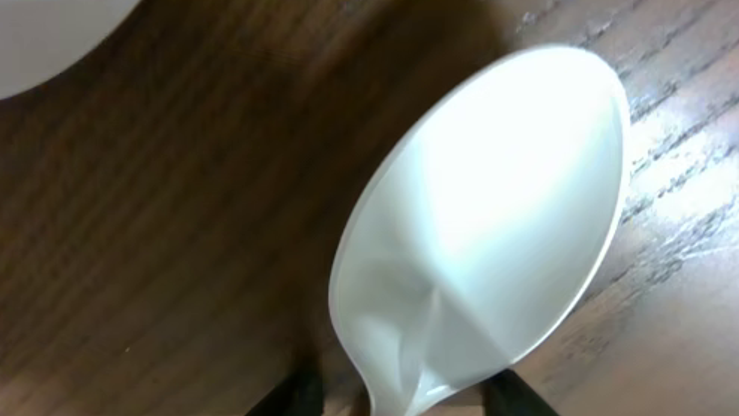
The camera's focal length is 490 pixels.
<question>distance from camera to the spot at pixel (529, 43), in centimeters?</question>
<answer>6.8 centimeters.</answer>
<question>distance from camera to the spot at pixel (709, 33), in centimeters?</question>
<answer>6.6 centimeters.</answer>
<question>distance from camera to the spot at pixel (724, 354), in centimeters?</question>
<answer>9.1 centimeters.</answer>
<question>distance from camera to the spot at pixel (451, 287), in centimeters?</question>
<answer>7.8 centimeters.</answer>
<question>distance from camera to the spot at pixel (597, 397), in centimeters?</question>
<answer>9.6 centimeters.</answer>
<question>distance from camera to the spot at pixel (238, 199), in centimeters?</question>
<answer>7.8 centimeters.</answer>
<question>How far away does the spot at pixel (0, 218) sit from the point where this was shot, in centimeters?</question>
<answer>7.9 centimeters.</answer>
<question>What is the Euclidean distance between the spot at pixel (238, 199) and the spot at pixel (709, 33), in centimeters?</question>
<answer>7.4 centimeters.</answer>
